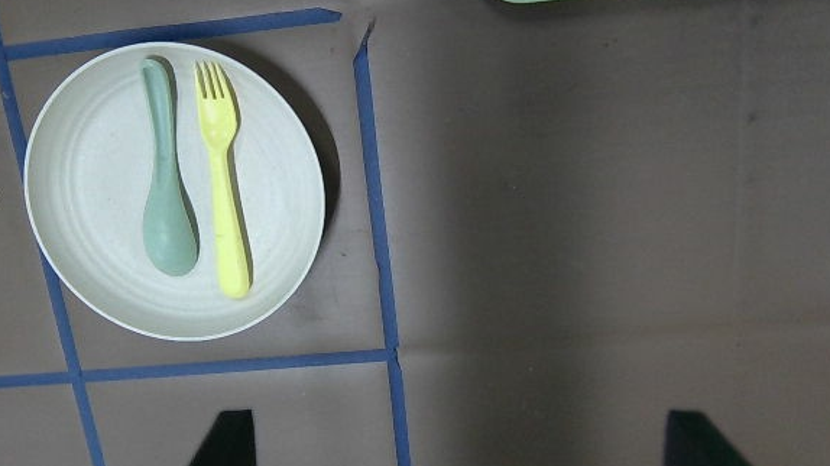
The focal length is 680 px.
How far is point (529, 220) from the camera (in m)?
0.464
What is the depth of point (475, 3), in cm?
43.1
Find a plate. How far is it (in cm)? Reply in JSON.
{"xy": [91, 143], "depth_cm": 46.3}
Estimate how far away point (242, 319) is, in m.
0.476
